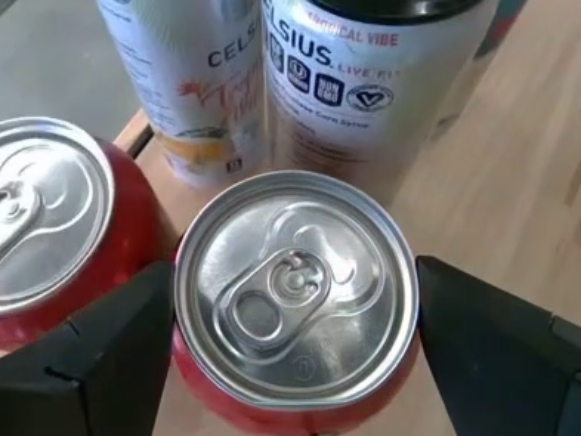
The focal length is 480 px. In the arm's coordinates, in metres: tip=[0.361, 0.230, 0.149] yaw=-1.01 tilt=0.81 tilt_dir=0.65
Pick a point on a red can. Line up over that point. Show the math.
Red can: at (293, 297)
Where the gripper would land: (297, 283)
Offset right in the image ≈ -0.001 m
Offset up in the image ≈ -0.007 m
Image right, in the arm's axes = (cos(yaw), sin(yaw)) = (cos(-1.01), sin(-1.01)) = (0.532, -0.847)
Image up, in the arm's axes = (-sin(yaw), cos(yaw)) = (0.847, 0.532)
Move = offset right × image right + offset up × image up = -0.001 × (0.532, -0.847) + (-0.007) × (0.847, 0.532) = (-0.006, -0.003) m
New position = tip + move = (0.361, 0.230) + (-0.006, -0.003) = (0.355, 0.227) m
Length of the move = √((-0.006)² + (-0.003)²) = 0.007 m
Lined up before moving (within 0.02 m)? 0.007 < 0.02, so yes
